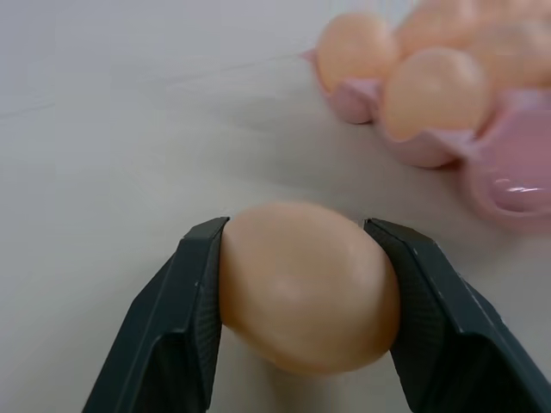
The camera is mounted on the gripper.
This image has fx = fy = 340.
What's the camera depth reading for the surface at [326, 93]?
approximately 16.4 centimetres
If you stretched a string from the surface at [383, 277] straight to the surface at [197, 261], how long would it be?
approximately 4.0 centimetres
Compute the depth of the surface at [398, 236] in camera coordinates.
approximately 8.0 centimetres
Which object, the surface at [197, 261] or the surface at [461, 52], has more distance to the camera?
the surface at [461, 52]
